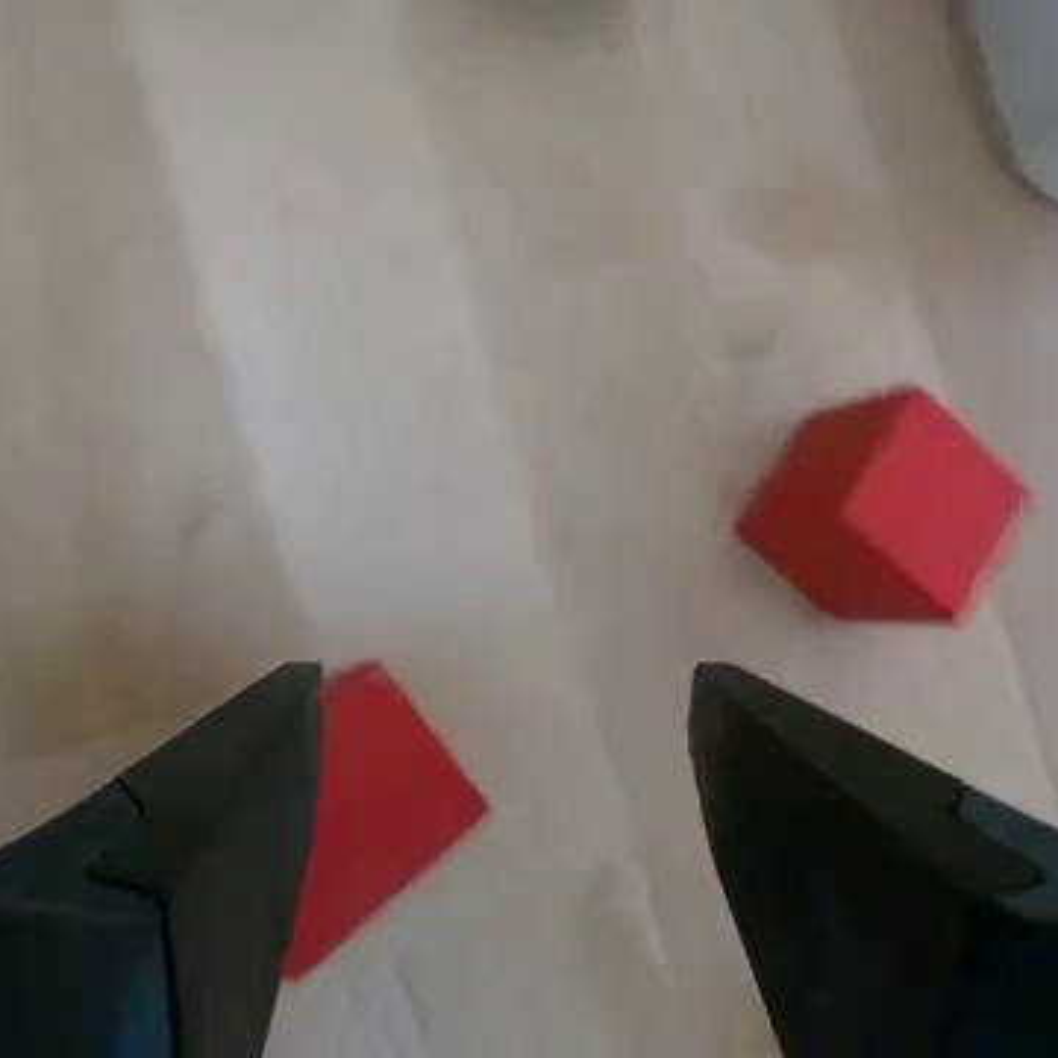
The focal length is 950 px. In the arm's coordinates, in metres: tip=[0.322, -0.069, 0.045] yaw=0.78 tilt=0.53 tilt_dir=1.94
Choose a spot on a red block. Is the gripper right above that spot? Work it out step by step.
Red block: pixel (392, 792)
Where the gripper would land: (404, 682)
Error right in the picture ~ -0.006 m
Error up in the picture ~ -0.016 m
Picture right, in the arm's axes = (cos(yaw), sin(yaw)) = (cos(0.78), sin(0.78)) = (0.711, 0.703)
Picture up, in the arm's axes = (-sin(yaw), cos(yaw)) = (-0.703, 0.711)
Move = error right * picture right + error up * picture up = -0.006 * (0.711, 0.703) + (-0.016) * (-0.703, 0.711) = (0.007, -0.016) m
Target = tip + move = (0.322, -0.069) + (0.007, -0.016) = (0.329, -0.085) m
Length of the move = sqrt(0.007**2 + (-0.016)**2) = 0.017 m
Lined up (within 0.02 m)? 0.017 < 0.02, so yes
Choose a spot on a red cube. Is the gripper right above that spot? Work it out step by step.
Red cube: pixel (883, 506)
Where the gripper would land: (404, 682)
Error right in the picture ~ 0.075 m
Error up in the picture ~ 0.029 m
Picture right, in the arm's axes = (cos(yaw), sin(yaw)) = (cos(0.78), sin(0.78)) = (0.711, 0.703)
Picture up, in the arm's axes = (-sin(yaw), cos(yaw)) = (-0.703, 0.711)
Move = error right * picture right + error up * picture up = 0.075 * (0.711, 0.703) + 0.029 * (-0.703, 0.711) = (0.033, 0.073) m
Target = tip + move = (0.322, -0.069) + (0.033, 0.073) = (0.355, 0.004) m
Length of the move = sqrt(0.033**2 + 0.073**2) = 0.080 m
Lined up (within 0.02 m)? 0.080 >= 0.02, so no
